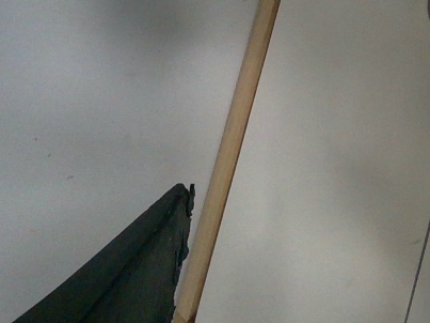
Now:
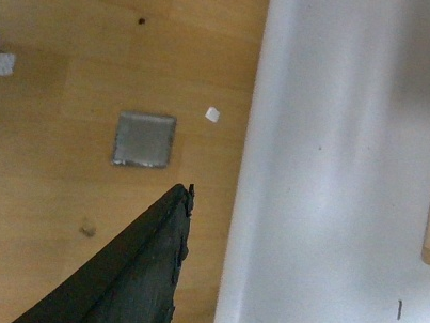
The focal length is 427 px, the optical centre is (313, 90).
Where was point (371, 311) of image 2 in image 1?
out of view
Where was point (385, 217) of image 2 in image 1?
hidden
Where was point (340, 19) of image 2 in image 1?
out of view
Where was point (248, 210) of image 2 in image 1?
out of view
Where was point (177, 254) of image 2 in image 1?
on the gripper
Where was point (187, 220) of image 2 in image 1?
on the gripper
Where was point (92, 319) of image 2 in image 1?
on the gripper
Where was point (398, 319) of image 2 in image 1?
out of view
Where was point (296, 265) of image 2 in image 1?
out of view
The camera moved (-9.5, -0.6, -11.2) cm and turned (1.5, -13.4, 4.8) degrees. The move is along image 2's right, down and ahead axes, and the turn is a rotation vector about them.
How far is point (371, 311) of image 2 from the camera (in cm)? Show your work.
In image 1: out of view, so can't triangulate
Estimated depth ≈ 31.5 cm
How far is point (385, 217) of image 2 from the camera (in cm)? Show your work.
In image 1: hidden, so can't triangulate
Estimated depth ≈ 31.8 cm
